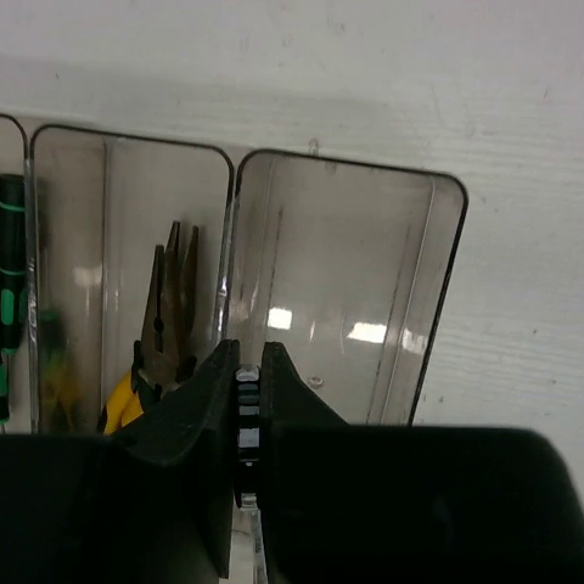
Query: fingers to the pliers seen at column 164, row 359 how far
Report lengths in centimeters. Answer in a sentence.
Result: I'd put it at 8.4 cm.
